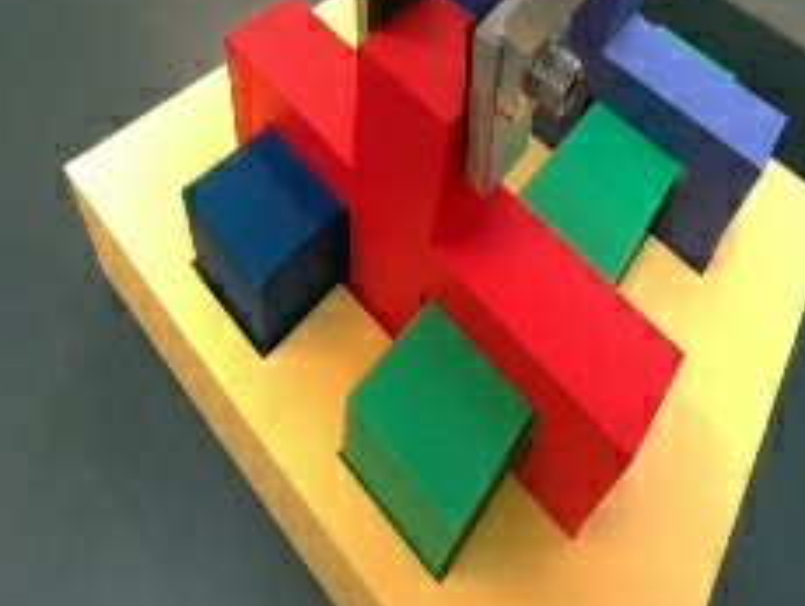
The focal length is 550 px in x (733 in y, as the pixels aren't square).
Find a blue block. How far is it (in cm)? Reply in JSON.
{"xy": [267, 236], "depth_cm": 16.2}
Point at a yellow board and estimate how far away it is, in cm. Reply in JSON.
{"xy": [631, 590], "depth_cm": 15.1}
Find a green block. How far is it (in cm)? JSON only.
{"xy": [435, 429], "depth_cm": 13.9}
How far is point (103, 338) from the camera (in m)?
0.228
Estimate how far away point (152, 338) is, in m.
0.220
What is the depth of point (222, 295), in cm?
18.1
